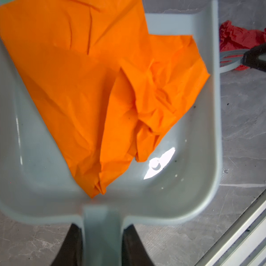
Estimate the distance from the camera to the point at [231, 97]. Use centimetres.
It's about 37.4 cm away.

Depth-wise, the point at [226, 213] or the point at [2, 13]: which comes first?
The point at [2, 13] is closer to the camera.

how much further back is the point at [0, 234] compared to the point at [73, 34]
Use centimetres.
About 22.9 cm.

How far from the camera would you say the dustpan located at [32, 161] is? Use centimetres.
Roughly 8.4 cm.

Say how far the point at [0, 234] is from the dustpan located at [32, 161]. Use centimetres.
roughly 39.9 cm

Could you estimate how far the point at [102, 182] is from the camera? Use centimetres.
That's 8.9 cm.

